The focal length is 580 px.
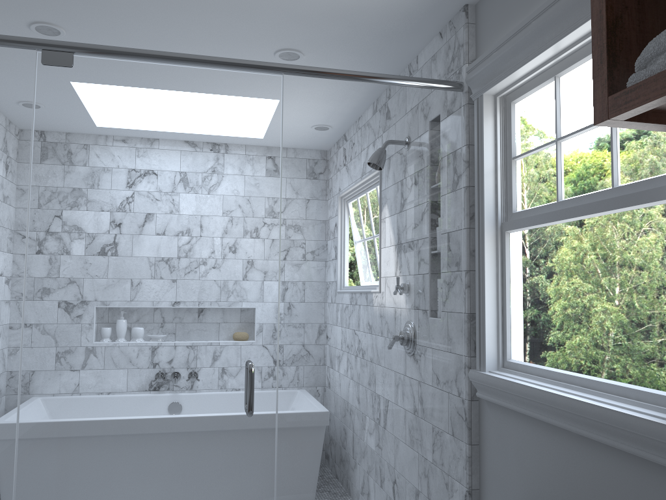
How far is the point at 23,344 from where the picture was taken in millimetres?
5592

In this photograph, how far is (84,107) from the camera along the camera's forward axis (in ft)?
20.9

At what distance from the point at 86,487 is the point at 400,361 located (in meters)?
2.75

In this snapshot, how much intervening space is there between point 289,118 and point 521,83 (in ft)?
16.9

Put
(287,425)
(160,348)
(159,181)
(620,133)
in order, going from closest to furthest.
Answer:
(287,425) < (160,348) < (159,181) < (620,133)

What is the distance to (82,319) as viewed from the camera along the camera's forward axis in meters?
5.77

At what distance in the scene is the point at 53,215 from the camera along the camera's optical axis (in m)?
6.25

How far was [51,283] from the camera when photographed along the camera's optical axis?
5.90 metres

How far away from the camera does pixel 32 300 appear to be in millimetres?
5795

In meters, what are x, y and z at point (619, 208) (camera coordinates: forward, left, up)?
(1.52, -0.76, 0.11)

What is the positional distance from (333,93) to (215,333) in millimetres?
3050

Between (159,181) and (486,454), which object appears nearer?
(486,454)

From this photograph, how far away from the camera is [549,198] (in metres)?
13.5

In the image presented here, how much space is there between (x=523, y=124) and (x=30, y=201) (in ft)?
37.6

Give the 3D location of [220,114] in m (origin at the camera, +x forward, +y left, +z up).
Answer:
(7.12, 1.39, 1.67)

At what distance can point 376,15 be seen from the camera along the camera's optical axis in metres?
2.37

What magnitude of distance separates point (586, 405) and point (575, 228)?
40.8 feet

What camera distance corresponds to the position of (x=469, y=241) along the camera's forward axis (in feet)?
7.23

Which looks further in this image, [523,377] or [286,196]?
[286,196]

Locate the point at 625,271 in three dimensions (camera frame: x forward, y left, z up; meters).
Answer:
(12.22, -6.19, -0.46)

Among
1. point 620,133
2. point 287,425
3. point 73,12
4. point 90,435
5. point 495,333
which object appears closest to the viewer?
point 495,333

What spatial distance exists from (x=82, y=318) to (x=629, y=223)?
11.2 m

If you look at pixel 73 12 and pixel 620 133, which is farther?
pixel 620 133
